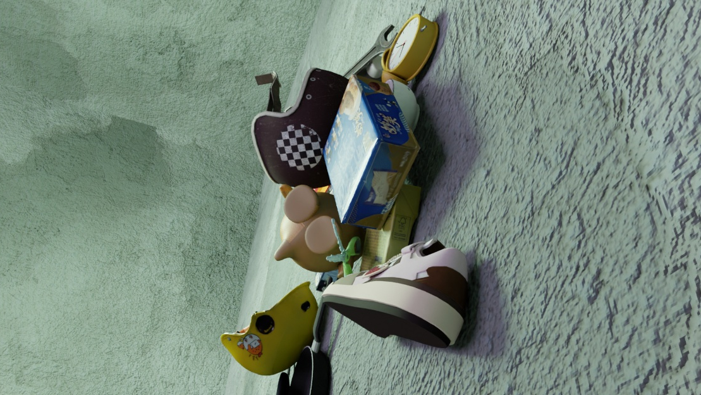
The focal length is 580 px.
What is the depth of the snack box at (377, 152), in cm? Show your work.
Opposite edges: (391, 89), (342, 223)
Actual span ≈ 22.2 cm
Span in the image = sqrt((391 - 342)^2 + (223 - 89)^2) = 143 px
Depth = focal length * actual span / span in the image = 580 * 22.2 / 143 = 90.0 cm
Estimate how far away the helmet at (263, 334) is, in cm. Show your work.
Opposite edges: (232, 357), (317, 302)
Actual span ≈ 22.7 cm
Span in the image = sqrt((317 - 232)^2 + (357 - 302)^2) = 101 px
Depth = focal length * actual span / span in the image = 580 * 22.7 / 101 = 130.4 cm
